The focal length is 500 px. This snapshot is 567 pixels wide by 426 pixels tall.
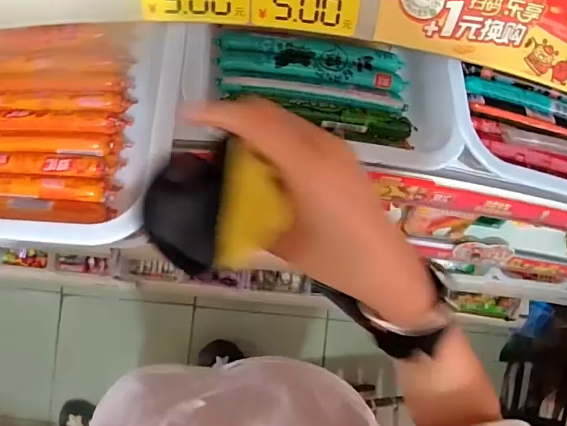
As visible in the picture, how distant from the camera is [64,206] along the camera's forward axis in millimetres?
368

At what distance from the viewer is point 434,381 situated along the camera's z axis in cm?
33.3

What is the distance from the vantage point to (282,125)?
0.800 feet

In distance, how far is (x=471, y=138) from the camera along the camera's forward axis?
42.2cm

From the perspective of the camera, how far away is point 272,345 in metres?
1.438

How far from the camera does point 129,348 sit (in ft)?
4.513

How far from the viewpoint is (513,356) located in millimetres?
1537

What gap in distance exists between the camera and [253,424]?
0.379 meters

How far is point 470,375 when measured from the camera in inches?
13.40
